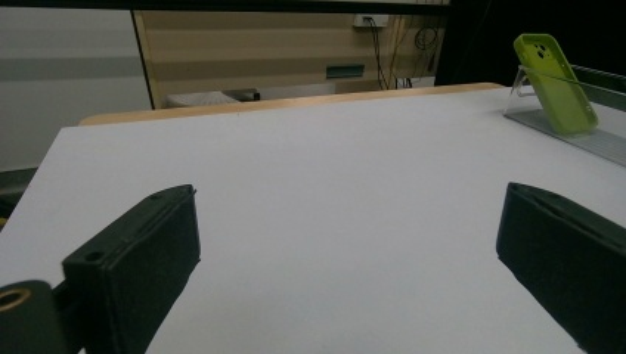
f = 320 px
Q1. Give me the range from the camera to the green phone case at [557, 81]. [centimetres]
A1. The camera is 40 centimetres from the green phone case at [557, 81].

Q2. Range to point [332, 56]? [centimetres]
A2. 156 centimetres, roughly.

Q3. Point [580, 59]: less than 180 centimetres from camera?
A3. yes

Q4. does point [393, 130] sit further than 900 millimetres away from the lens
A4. no

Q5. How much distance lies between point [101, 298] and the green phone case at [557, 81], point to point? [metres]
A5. approx 0.51 metres

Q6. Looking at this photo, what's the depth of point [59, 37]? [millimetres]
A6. Estimated at 1108 millimetres.

